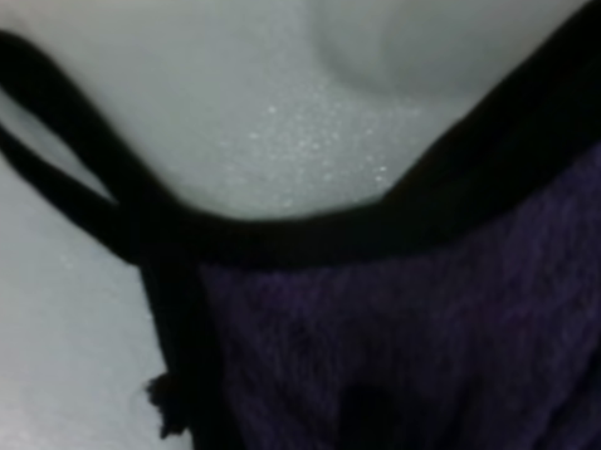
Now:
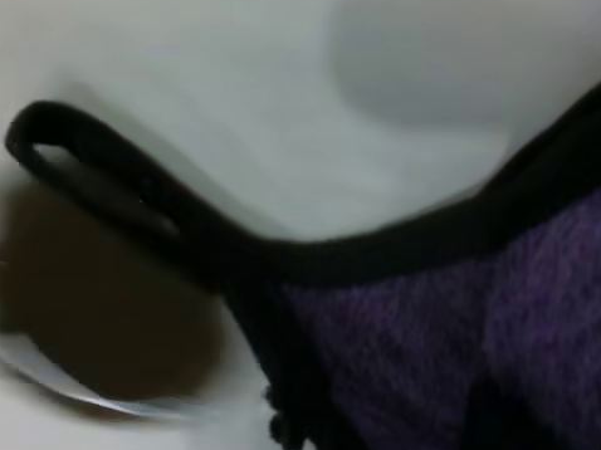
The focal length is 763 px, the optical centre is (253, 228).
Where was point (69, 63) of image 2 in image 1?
out of view
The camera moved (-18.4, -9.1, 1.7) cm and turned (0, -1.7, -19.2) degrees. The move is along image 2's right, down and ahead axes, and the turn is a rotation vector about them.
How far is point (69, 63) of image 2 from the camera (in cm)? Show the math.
Match in image 1: out of view, so can't triangulate
Depth by eye ~ 13.5 cm
